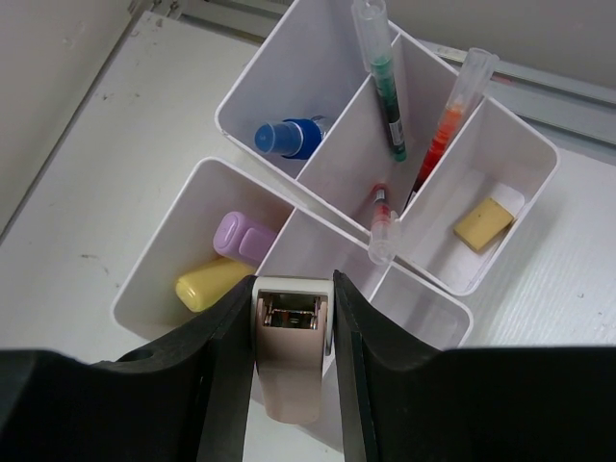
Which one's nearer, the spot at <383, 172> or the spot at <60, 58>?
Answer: That's the spot at <383, 172>.
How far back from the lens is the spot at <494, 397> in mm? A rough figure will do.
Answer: I'd estimate 31 mm.
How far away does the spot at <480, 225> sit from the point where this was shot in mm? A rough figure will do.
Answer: 251 mm from the camera.
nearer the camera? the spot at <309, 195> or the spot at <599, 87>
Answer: It looks like the spot at <309, 195> is nearer.
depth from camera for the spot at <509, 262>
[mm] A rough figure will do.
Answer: Its depth is about 256 mm.
